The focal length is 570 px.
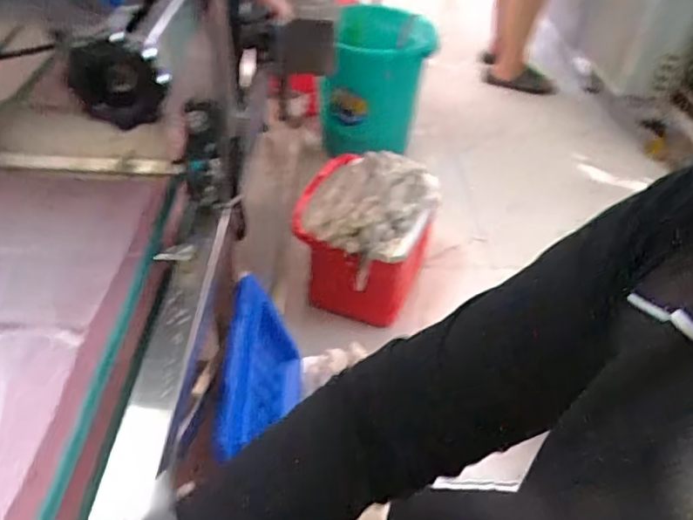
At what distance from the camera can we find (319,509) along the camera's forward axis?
0.35m

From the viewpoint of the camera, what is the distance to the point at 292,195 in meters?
1.38

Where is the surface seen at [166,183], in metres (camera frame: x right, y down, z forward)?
(-0.201, -0.085, 0.634)

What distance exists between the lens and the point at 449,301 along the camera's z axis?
1.27m

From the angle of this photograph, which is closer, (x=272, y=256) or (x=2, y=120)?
(x=2, y=120)

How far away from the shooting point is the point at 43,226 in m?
0.63

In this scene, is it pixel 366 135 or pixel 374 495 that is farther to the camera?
pixel 366 135

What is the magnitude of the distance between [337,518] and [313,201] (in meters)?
0.85

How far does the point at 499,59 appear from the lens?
2.02 metres

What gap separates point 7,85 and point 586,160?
1.45m

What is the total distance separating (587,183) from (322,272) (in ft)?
3.02

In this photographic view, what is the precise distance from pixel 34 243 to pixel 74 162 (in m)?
0.10

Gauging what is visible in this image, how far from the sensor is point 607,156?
166.7 centimetres

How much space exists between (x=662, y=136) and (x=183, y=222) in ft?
4.94

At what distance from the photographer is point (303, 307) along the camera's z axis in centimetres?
130.5

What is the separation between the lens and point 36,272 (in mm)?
573

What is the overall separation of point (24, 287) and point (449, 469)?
44.0 cm

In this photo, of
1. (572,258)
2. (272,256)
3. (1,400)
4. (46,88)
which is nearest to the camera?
(572,258)

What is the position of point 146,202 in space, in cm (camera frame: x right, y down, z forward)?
(-22.8, -6.5, 65.0)

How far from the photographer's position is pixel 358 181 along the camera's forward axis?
1.16m

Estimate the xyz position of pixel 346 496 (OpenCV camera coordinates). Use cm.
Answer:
(0.0, 14.6, 35.3)

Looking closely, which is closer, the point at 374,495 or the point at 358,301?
the point at 374,495

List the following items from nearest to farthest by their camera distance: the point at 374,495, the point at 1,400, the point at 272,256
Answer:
the point at 374,495, the point at 1,400, the point at 272,256
